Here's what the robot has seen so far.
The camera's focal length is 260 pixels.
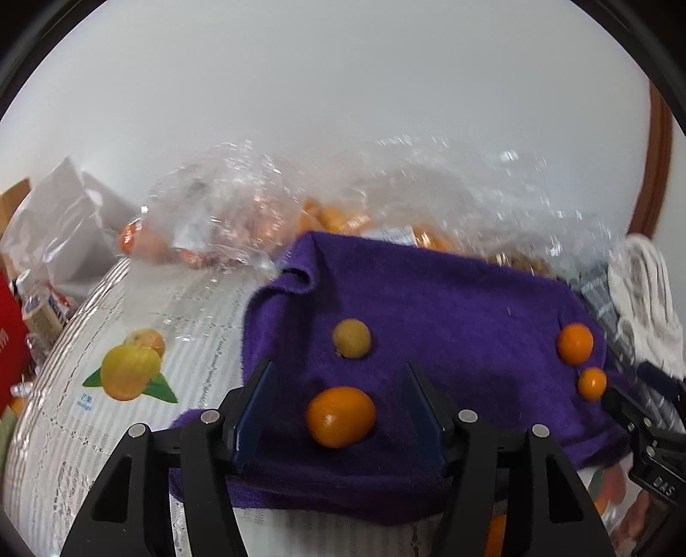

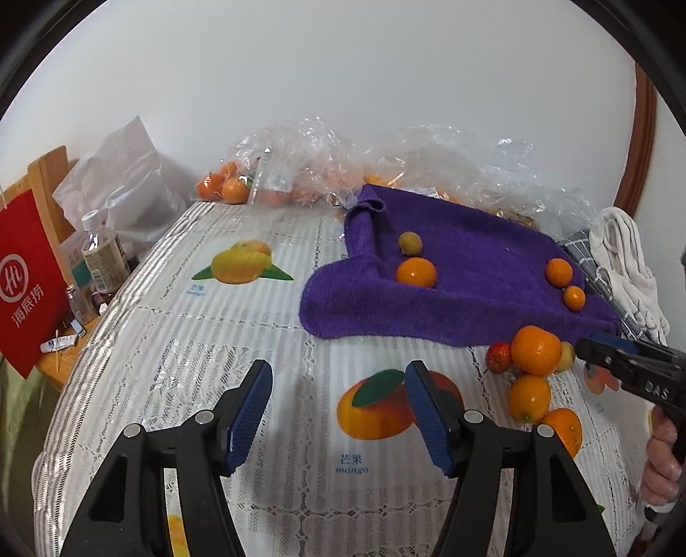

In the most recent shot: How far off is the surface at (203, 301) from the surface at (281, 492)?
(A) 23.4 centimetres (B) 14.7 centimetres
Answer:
B
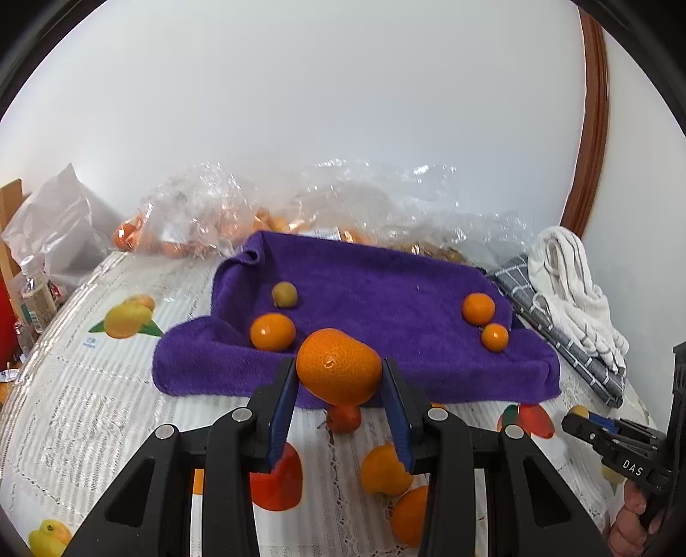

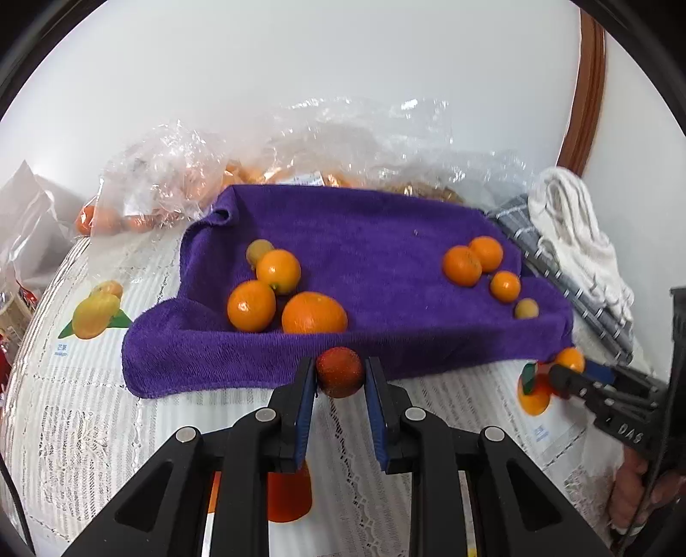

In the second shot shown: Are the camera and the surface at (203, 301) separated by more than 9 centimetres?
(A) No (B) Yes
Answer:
B
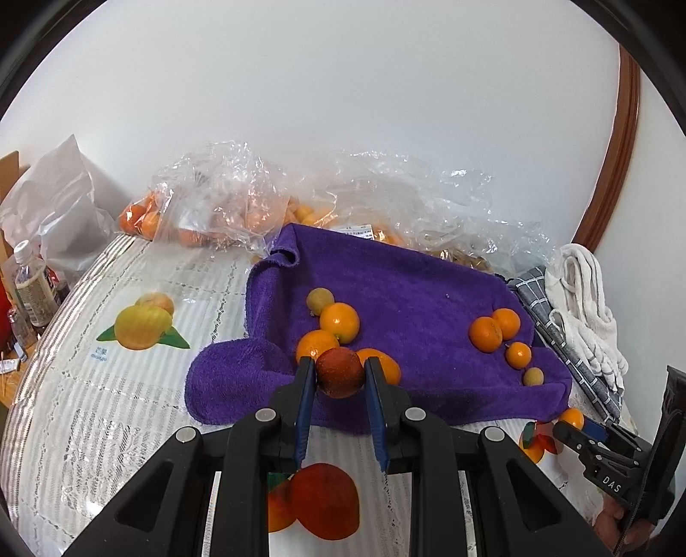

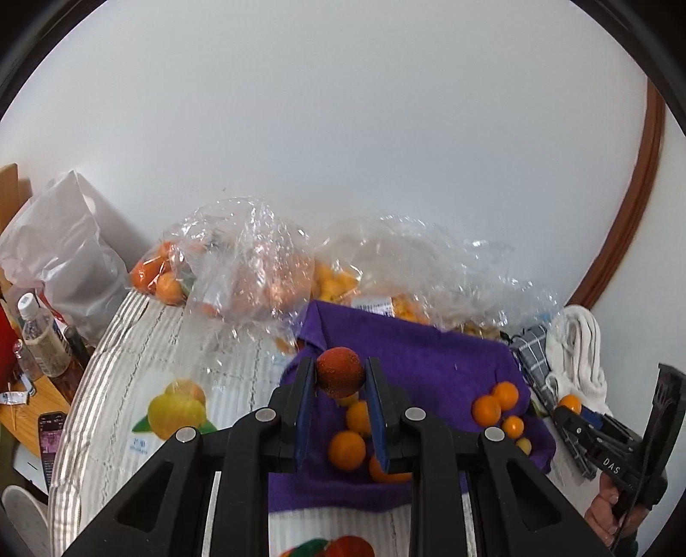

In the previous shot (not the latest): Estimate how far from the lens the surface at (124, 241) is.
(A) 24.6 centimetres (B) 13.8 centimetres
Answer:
A
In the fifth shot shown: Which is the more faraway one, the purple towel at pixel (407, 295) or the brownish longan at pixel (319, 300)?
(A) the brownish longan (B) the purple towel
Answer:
B
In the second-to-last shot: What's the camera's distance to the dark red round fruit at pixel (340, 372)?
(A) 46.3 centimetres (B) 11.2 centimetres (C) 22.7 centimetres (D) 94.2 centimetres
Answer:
B
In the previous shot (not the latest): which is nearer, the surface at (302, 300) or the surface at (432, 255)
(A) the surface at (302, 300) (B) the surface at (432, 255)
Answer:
A
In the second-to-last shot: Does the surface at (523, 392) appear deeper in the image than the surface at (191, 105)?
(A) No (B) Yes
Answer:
A
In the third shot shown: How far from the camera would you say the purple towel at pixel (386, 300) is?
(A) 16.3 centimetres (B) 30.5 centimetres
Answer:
B
